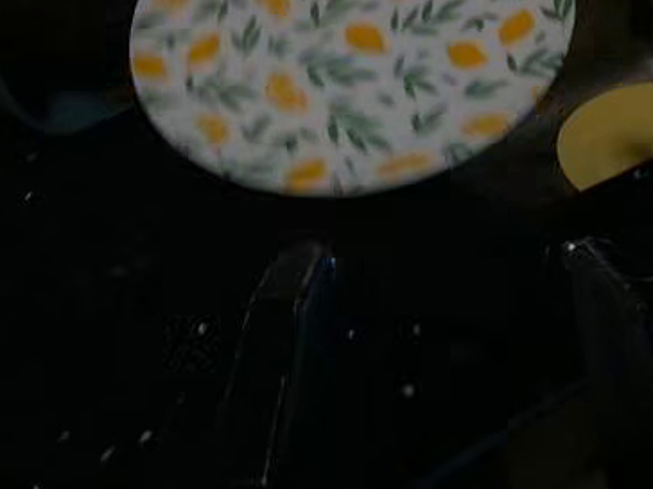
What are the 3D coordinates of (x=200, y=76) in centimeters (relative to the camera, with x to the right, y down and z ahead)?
(-4.7, -6.4, 27.4)

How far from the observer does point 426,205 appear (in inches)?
10.89

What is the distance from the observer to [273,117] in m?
0.26

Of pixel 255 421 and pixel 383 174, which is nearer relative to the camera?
pixel 255 421

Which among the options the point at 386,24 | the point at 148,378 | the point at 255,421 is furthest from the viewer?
the point at 386,24

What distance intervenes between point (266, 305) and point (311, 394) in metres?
0.01

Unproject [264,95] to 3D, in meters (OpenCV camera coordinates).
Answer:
(-0.022, -0.055, 0.266)

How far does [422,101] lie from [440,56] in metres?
0.02

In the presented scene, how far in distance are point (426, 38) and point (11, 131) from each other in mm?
240

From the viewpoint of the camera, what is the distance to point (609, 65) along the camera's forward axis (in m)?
0.72

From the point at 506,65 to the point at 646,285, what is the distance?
0.598 feet

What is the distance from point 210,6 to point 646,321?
25.1cm

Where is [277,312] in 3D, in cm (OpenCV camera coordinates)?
(-0.5, 0.8, 8.5)

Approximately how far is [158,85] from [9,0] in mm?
110

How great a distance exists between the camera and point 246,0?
29.0cm

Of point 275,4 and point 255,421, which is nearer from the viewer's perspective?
point 255,421

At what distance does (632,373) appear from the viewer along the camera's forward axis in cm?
8.1

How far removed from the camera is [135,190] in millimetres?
323

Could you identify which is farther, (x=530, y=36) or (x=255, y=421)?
(x=530, y=36)

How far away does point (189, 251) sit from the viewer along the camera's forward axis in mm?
280

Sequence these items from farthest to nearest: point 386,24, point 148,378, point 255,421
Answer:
point 386,24 → point 148,378 → point 255,421

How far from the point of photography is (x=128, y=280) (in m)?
0.27

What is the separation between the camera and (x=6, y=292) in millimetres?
277
